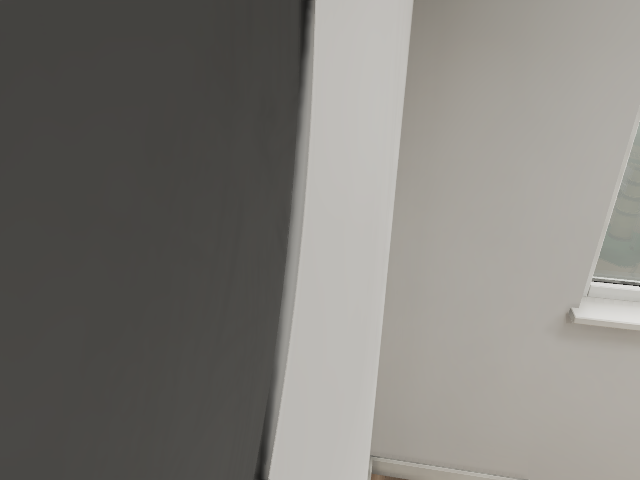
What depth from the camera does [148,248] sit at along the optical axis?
34.8 centimetres

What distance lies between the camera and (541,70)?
148.9cm

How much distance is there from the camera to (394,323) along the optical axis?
1957 millimetres

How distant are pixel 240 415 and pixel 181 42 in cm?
44.5

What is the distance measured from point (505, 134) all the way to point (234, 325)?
129.2 cm

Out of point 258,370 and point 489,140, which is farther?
point 489,140

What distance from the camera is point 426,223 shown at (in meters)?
1.757

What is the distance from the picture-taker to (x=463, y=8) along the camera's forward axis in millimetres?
1454

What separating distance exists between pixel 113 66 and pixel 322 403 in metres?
0.298

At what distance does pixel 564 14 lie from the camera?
55.84 inches

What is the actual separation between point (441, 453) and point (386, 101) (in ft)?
7.782

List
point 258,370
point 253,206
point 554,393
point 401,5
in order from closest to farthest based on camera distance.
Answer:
point 401,5 → point 253,206 → point 258,370 → point 554,393

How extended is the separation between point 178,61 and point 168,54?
0.016 metres

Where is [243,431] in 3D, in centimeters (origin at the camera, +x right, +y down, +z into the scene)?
(-9.8, 24.5, 65.1)

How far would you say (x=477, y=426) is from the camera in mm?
2108

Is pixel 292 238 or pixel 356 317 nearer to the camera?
pixel 292 238

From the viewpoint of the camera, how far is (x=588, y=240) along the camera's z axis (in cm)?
168.7

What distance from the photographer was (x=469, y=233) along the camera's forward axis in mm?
1746

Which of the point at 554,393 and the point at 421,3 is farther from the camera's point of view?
the point at 554,393

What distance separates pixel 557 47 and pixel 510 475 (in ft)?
5.705

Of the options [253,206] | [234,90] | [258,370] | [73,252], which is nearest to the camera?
[73,252]

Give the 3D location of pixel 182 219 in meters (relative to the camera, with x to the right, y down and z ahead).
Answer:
(-0.108, -0.016, 0.399)

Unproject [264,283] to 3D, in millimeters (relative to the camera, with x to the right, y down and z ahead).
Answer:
(-75, 59, 686)
